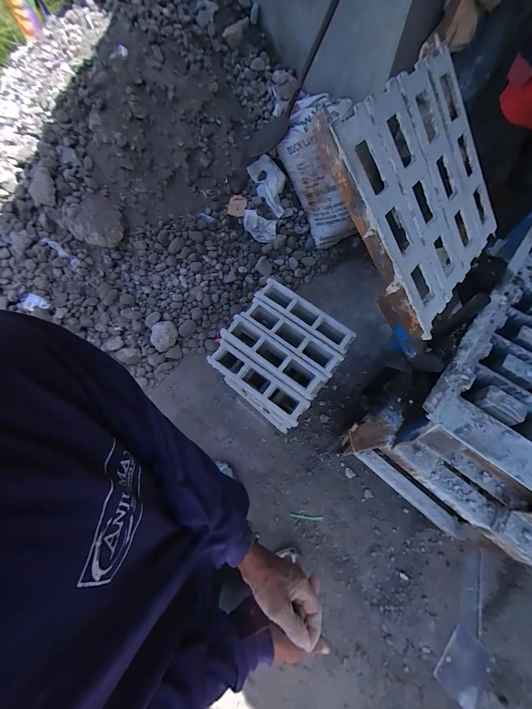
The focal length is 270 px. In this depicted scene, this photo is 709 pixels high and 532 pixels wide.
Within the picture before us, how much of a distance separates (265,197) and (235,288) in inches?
27.39

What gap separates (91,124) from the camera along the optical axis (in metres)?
1.35

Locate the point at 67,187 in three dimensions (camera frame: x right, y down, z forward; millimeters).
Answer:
(-1045, -879, 1392)

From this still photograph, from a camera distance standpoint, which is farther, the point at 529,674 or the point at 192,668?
the point at 529,674

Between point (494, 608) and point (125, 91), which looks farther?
point (125, 91)

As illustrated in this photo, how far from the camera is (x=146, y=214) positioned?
4.965ft

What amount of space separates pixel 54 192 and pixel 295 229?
1382mm

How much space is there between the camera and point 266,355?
0.99 meters

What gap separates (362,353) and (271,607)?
4.576ft

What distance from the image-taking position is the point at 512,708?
96.1cm

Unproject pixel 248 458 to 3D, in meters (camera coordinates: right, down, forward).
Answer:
(-0.087, 0.517, 1.331)

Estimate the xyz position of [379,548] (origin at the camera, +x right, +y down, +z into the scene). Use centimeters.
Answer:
(48.2, 82.3, 113.9)

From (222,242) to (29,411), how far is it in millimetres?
1660

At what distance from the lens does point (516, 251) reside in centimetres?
73.0

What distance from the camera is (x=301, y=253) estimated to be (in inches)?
71.59

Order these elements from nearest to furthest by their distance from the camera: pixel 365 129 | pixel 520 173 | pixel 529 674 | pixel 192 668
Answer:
1. pixel 192 668
2. pixel 365 129
3. pixel 529 674
4. pixel 520 173

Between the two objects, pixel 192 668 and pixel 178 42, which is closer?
pixel 192 668

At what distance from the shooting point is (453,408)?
57.2 cm

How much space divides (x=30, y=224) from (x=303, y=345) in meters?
1.74

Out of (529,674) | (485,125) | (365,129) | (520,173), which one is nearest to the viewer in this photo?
(365,129)

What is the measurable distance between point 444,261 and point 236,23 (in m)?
2.22

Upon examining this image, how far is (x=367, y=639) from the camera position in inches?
40.40

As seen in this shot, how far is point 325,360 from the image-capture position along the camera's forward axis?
3.129 ft
